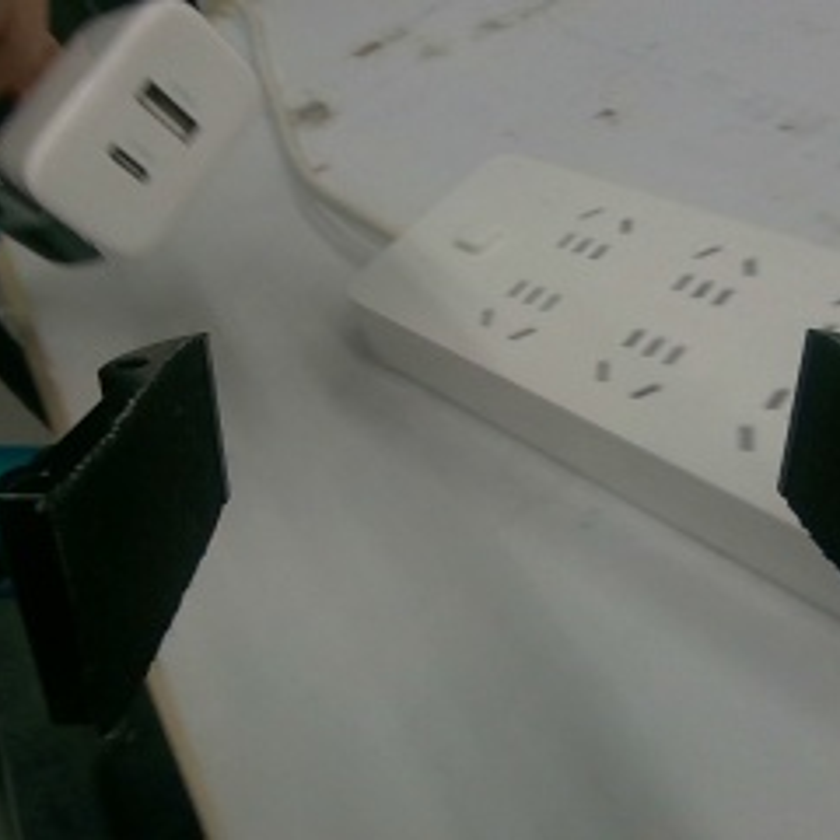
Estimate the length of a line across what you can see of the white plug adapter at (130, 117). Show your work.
Physical span ≈ 3.6 cm
Opposite edges: (57, 61), (201, 172)
Span in pixels = √((201 - 57)² + (172 - 61)²) = 182 px
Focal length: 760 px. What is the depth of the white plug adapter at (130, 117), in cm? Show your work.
Distance from the camera = focal length · physical span / span in pixels = 760 · 3.6 / 182 = 15.0 cm
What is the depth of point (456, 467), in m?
0.236
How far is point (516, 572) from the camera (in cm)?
21.0
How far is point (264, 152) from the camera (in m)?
0.387
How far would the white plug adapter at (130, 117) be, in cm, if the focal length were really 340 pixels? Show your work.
Distance from the camera = focal length · physical span / span in pixels = 340 · 3.6 / 182 = 6.7 cm
